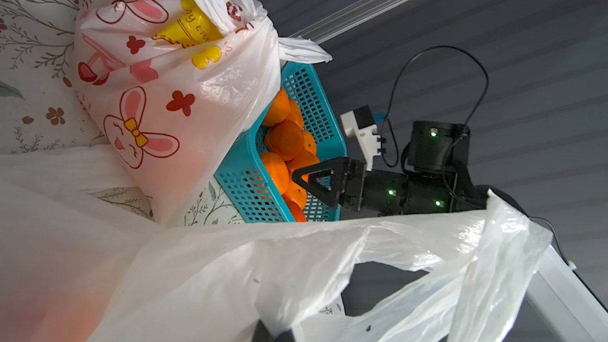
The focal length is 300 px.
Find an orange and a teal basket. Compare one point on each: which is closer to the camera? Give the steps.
Orange: at (275, 161), depth ≈ 49.4 cm
Teal basket: at (242, 176), depth ≈ 40.0 cm
Compare the depths: 40.0 < 49.4
Closer to the camera: teal basket
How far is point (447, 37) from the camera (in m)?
0.674
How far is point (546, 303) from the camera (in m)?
0.338
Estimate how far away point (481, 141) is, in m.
0.641
